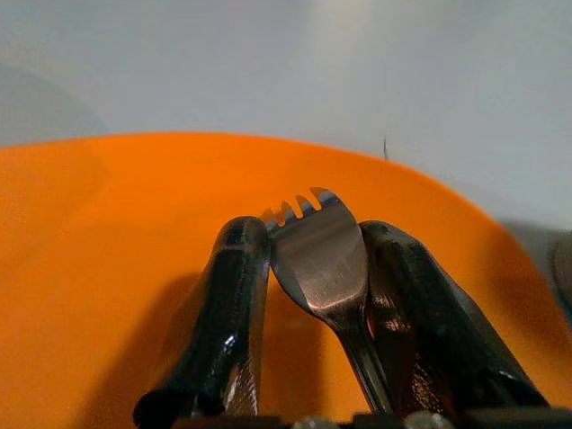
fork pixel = (319, 255)
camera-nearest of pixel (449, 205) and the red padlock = Not in this picture
